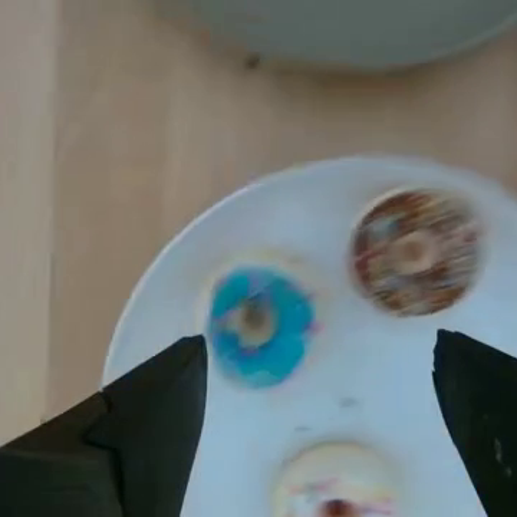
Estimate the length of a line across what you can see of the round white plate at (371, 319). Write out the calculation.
Physical size: about 11.5 cm
Edge pixels: (371, 158), (371, 445)
Size in the image = 445 - 158 = 287 px
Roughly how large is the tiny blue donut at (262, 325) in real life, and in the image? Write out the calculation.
Physical size: about 4.6 cm
Edge pixels: (262, 266), (262, 387)
Size in the image = 387 - 266 = 121 px
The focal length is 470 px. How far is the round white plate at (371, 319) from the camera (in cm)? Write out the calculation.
Depth = focal length * physical size / size in the image = 470 * 11.5 / 287 = 18.8 cm
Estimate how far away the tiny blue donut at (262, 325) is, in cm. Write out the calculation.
Depth = focal length * physical size / size in the image = 470 * 4.6 / 121 = 17.9 cm
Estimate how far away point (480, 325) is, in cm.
18.4
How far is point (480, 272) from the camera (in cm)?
18.1
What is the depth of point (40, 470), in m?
0.044
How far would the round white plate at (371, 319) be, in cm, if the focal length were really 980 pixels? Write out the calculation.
Depth = focal length * physical size / size in the image = 980 * 11.5 / 287 = 39.3 cm
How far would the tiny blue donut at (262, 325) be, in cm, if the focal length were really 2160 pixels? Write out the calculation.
Depth = focal length * physical size / size in the image = 2160 * 4.6 / 121 = 82.1 cm
